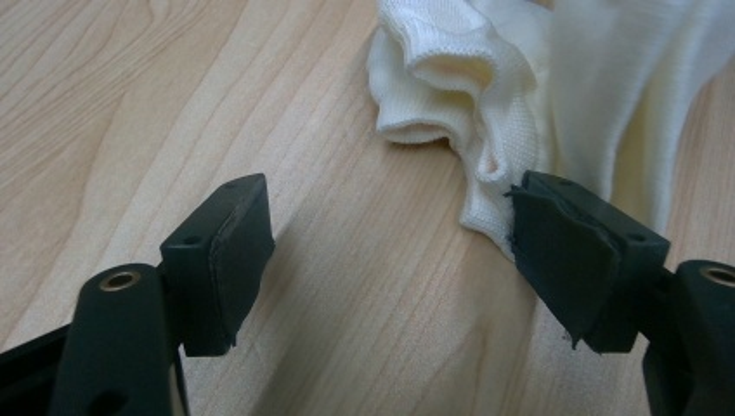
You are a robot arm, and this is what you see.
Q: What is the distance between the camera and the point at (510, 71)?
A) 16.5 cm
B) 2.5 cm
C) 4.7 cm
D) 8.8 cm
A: D
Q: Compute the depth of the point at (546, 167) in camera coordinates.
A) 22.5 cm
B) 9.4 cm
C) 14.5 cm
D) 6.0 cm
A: B
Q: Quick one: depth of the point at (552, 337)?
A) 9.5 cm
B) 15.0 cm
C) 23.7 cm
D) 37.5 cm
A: A
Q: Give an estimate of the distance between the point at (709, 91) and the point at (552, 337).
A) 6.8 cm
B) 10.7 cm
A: B
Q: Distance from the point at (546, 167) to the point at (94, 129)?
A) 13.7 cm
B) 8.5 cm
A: A
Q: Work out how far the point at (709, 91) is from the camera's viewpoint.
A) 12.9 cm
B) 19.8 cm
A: A
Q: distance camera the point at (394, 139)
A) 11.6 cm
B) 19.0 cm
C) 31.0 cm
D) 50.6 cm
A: A
